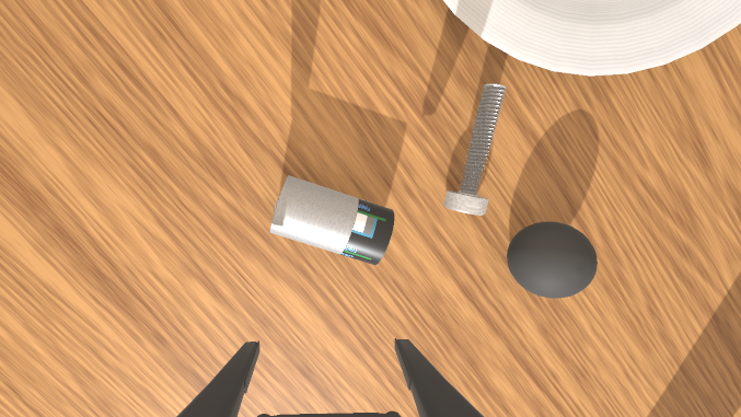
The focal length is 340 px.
(1) To grab the ball at (552, 259), do I steer left or right?
Solution: Right
(2) In the end effector's frame, what displacement reaches the bolt at (477, 153)?
Solution: Right by 8.3 cm, up by 8.6 cm, forward by 4.5 cm
(3) Tell me the sideways distance I'd have to cover to line up with the battery at (333, 221).
Solution: Right by 0.3 cm
(4) If I'm the end effector, what's the offset to the surface at (557, 346) from my fingertips?
Solution: Right by 15.4 cm, down by 4.1 cm, forward by 6.2 cm
(5) Euclidean distance, fingertips → the surface at (714, 100)?
Solution: 26.4 cm
(6) Would a 4.6 cm advance of the TCP along its approach vector fall short of the battery at (333, 221)? Yes or no?
Solution: No
